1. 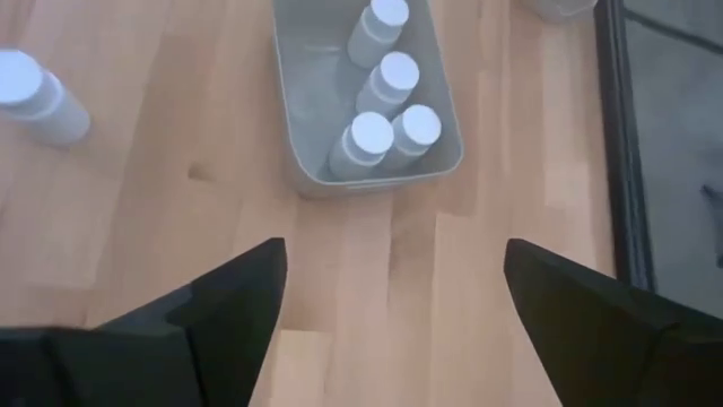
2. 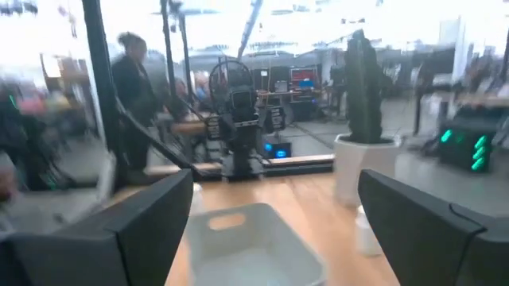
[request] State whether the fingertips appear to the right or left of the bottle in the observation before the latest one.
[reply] right
